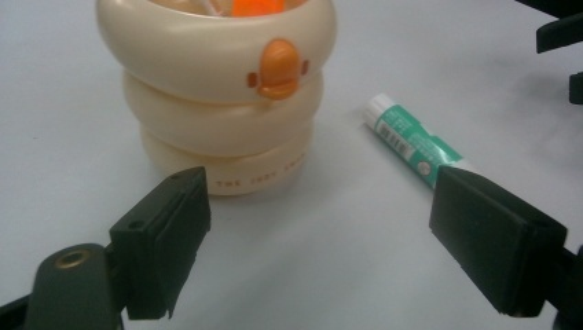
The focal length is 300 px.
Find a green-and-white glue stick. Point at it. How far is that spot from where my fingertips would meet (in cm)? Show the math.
Where the fingertips would meet: at (317, 185), depth ~ 11.4 cm
Green-and-white glue stick: at (420, 147), depth ~ 18.7 cm
Forward = object depth - fingertip depth = 18.7 - 11.4 = 7.3 cm
Right of the fingertips ~ 7.1 cm
Down from the fingertips ~ -1.8 cm
Total distance = sqrt(forward**2 + right**2 + down**2) = sqrt(7.3**2 + 7.1**2 + (-1.8)**2) = 10.3 cm
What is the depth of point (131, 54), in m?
0.110
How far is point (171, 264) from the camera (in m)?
0.071
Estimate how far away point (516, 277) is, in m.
0.066
